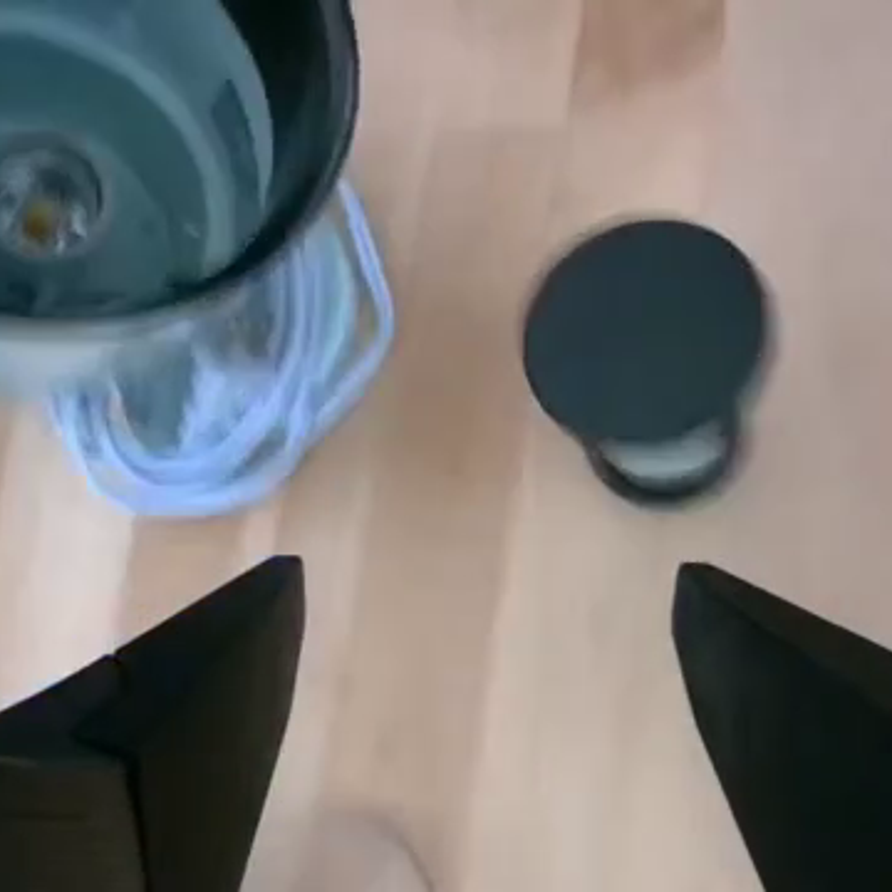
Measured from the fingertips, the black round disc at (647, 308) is 7 centimetres away.
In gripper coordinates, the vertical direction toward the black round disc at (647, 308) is up.
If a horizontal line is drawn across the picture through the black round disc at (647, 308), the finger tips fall below it.
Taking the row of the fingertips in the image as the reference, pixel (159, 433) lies above it.
